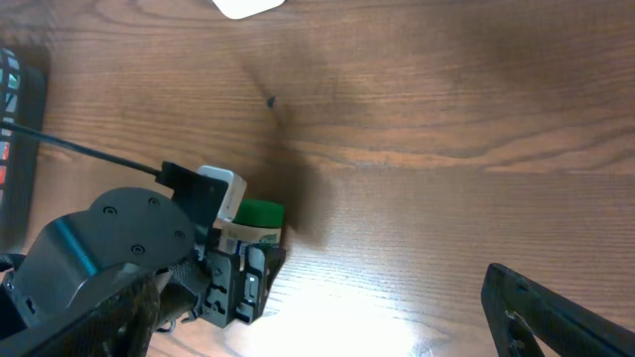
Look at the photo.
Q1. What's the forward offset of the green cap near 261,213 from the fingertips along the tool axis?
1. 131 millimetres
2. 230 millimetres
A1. 2. 230 millimetres

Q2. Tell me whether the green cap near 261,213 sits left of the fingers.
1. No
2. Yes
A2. 2. Yes

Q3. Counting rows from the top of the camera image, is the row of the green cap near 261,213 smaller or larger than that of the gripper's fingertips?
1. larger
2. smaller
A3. 2. smaller

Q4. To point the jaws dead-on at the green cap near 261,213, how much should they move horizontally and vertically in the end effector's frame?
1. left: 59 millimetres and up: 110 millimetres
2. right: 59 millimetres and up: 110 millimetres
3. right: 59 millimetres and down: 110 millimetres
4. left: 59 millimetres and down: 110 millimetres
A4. 4. left: 59 millimetres and down: 110 millimetres

